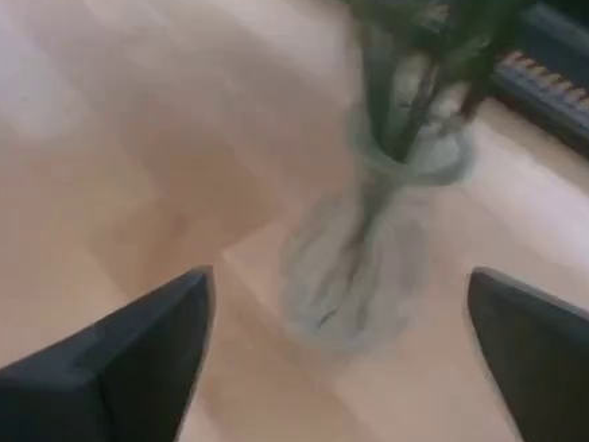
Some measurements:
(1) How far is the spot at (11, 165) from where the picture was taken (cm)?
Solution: Looks like 24.0 cm.
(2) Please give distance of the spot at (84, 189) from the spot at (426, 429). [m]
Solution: My estimate is 0.209 m.
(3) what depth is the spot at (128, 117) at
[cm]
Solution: Roughly 27.4 cm.
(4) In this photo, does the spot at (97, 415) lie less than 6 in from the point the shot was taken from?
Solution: Yes
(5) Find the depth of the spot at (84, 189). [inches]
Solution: About 9.4 in.
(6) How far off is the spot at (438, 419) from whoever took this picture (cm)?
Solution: Its depth is about 19.1 cm.
